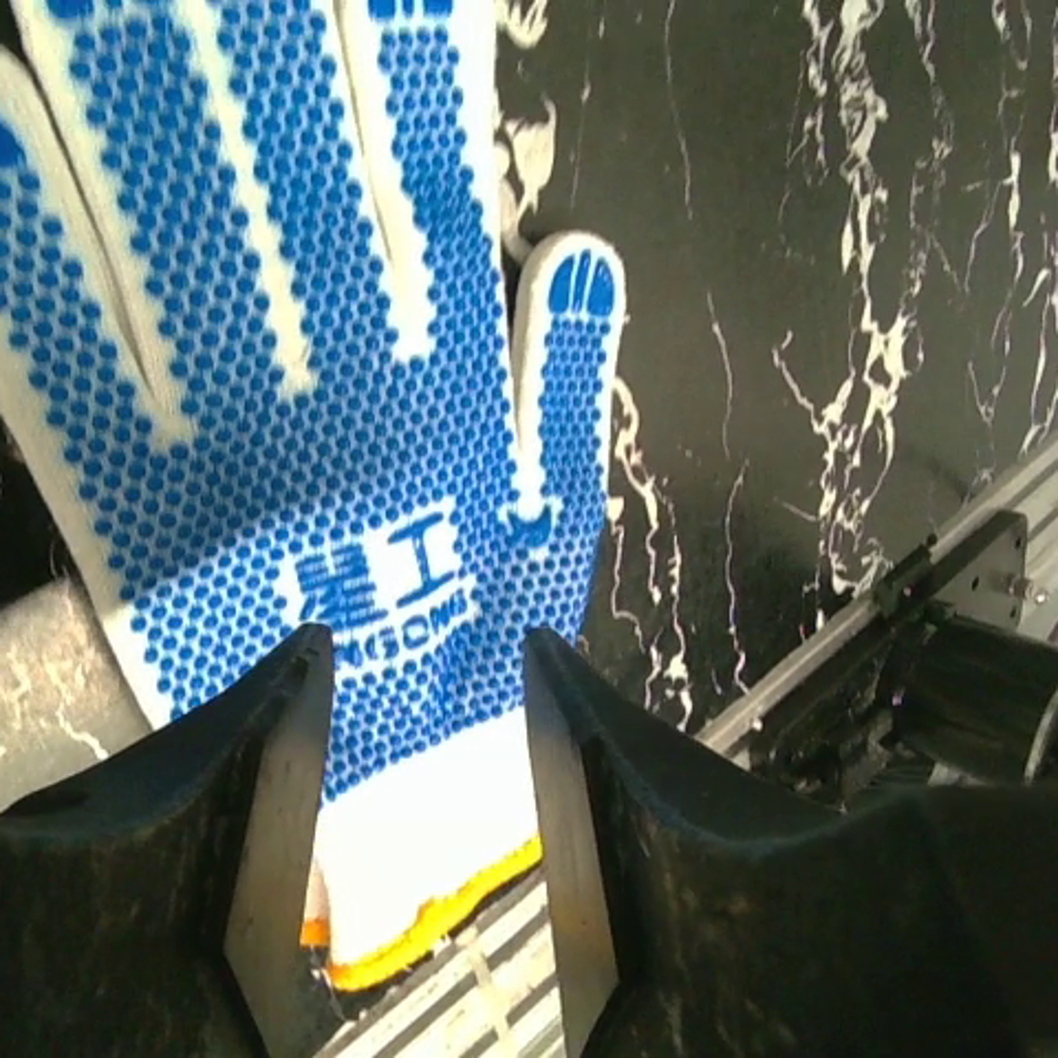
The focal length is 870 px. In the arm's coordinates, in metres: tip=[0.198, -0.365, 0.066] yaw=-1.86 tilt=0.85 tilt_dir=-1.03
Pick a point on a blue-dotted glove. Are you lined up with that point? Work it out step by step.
Blue-dotted glove: pixel (214, 285)
Going straight down, the gripper lands at: (308, 583)
Error right in the image ≈ -0.018 m
Error up in the image ≈ 0.059 m
Image right, in the arm's axes = (cos(yaw), sin(yaw)) = (cos(-1.86), sin(-1.86)) = (-0.285, -0.958)
Image up, in the arm's axes = (-sin(yaw), cos(yaw)) = (0.958, -0.285)
Move = error right · image right + error up · image up = -0.018 · (-0.285, -0.958) + 0.059 · (0.958, -0.285) = (0.062, 0.000) m
Target = tip + move = (0.198, -0.365) + (0.062, 0.000) = (0.260, -0.365) m
Length of the move = √(0.062² + 0.000²) = 0.062 m
Lined up (within 0.02 m)? 0.062 ≥ 0.02, so no
